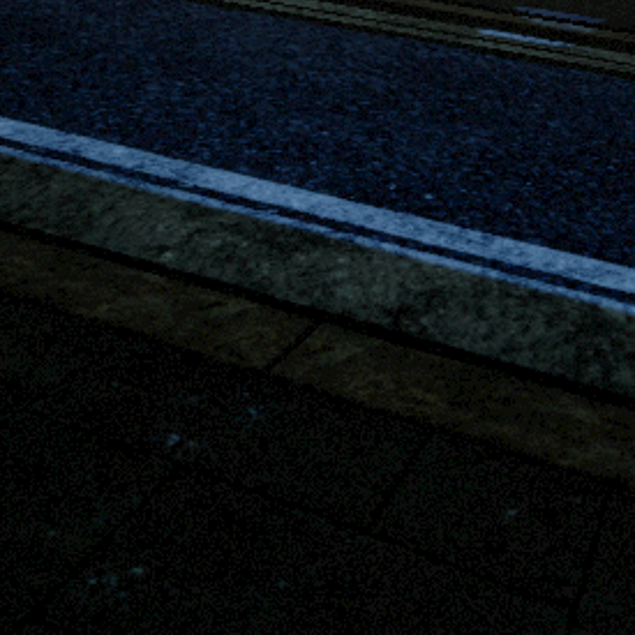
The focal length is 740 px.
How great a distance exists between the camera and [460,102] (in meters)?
3.97

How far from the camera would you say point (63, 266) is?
2.27 meters

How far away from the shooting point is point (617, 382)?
1.86 meters

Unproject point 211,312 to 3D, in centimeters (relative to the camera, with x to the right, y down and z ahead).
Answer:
(-27, 1, 205)

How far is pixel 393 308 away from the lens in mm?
2177

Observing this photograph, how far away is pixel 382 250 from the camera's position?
2.46m

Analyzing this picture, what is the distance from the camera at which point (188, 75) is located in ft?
13.7

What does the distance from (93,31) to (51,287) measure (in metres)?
3.18

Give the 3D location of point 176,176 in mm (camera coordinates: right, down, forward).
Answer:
(-490, -475, 2965)

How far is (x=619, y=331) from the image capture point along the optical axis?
6.67ft

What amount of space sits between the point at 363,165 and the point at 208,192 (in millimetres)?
663

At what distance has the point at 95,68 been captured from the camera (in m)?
4.22

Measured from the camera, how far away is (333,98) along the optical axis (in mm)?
3943

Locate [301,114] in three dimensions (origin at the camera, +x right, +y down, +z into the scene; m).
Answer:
(-0.04, -0.88, 3.69)

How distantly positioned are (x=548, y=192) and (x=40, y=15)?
3.62 metres
